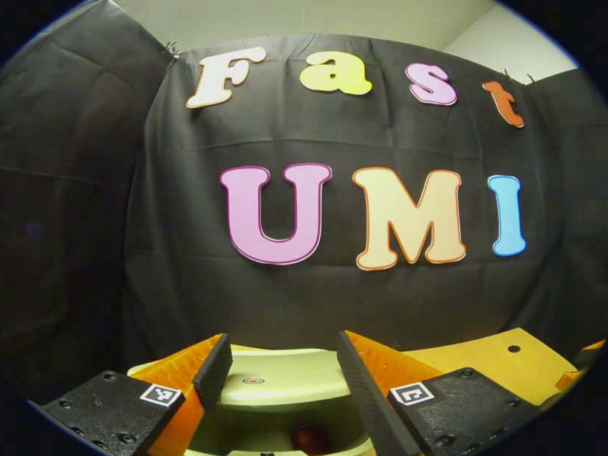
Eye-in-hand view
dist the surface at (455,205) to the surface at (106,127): 1.024 meters
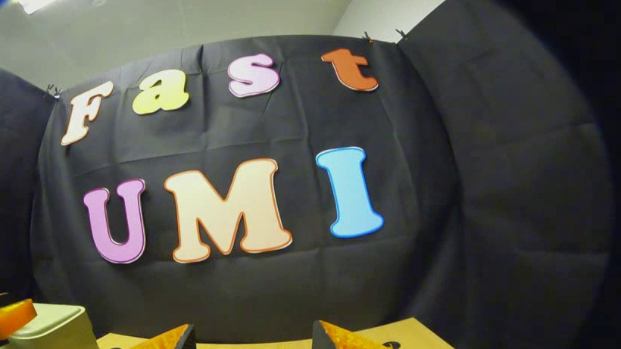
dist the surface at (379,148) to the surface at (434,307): 0.680 meters
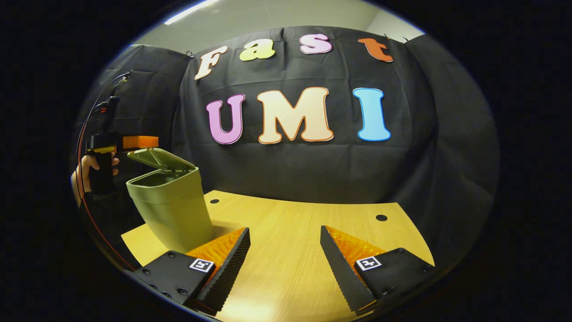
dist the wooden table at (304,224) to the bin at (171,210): 0.485 meters
